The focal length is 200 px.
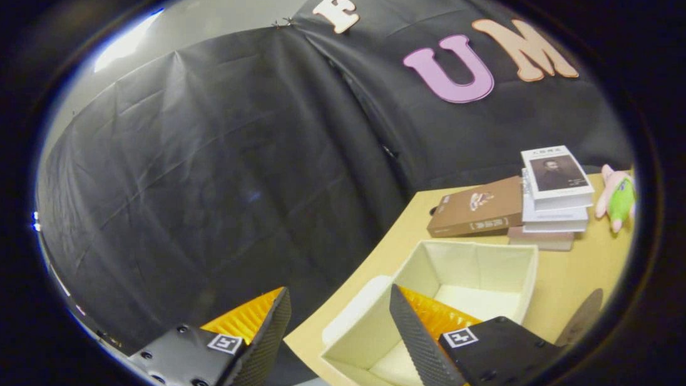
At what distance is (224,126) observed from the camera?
0.614 meters

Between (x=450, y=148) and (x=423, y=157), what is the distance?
0.516 ft

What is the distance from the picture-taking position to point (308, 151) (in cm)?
78.0

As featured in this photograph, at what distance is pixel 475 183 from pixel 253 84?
3.550 ft

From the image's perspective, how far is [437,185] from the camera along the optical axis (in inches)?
37.56

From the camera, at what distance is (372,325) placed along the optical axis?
0.234 meters

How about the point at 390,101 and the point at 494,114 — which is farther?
the point at 390,101

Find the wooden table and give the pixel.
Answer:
(574,278)

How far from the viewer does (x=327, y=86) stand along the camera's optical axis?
870 mm

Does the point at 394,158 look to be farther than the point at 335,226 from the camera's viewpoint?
Yes

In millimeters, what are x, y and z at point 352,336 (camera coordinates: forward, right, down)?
(212, 13, 220)

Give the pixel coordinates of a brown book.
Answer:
(477, 208)

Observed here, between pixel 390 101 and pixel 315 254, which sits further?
pixel 390 101

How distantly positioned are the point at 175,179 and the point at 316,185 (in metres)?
0.519

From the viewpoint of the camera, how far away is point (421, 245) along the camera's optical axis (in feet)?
1.059

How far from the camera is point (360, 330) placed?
0.726ft

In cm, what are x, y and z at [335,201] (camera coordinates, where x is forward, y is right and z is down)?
(81.3, -2.8, 3.6)

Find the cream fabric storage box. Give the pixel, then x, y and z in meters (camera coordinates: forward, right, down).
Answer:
(486, 262), at (0.245, 0.226, 0.118)

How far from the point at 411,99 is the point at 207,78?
0.882m

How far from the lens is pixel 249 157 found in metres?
0.657
